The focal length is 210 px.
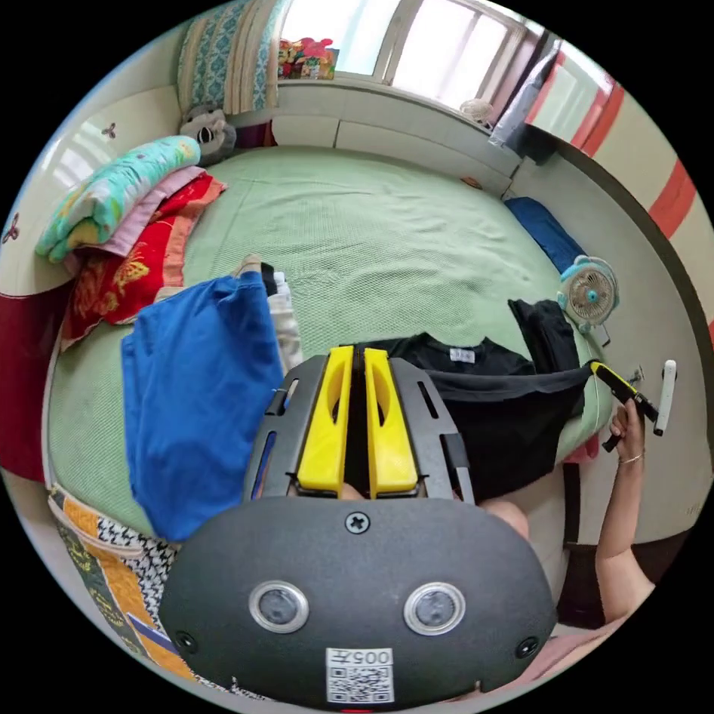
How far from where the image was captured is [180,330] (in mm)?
226

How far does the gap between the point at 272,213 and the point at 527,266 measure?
1070 mm

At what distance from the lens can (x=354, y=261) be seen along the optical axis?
0.495 m

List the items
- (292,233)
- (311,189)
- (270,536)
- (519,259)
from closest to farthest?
(270,536)
(292,233)
(311,189)
(519,259)

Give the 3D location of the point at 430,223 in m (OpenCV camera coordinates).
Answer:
(0.278, -0.515, 0.690)

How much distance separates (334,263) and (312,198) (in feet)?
1.195

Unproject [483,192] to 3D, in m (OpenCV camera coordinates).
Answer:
(0.934, -1.238, 1.129)

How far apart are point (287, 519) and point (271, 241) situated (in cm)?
60.6

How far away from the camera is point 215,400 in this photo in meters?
0.229

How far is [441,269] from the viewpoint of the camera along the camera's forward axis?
21.77 inches

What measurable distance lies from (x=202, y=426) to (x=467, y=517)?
0.276 metres

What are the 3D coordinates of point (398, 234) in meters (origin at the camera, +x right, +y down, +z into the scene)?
(0.127, -0.387, 0.597)

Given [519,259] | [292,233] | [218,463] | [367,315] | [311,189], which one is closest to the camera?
[218,463]

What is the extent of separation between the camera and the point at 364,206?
0.647m

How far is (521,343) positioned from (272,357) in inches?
25.44

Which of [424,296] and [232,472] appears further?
[424,296]

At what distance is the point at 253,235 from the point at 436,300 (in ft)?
1.723

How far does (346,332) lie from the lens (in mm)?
414

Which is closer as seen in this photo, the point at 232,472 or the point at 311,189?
the point at 232,472

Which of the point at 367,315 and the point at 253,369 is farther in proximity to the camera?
the point at 367,315

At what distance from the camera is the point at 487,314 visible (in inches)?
20.67

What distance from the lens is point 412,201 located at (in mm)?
754

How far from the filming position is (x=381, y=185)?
2.546 ft
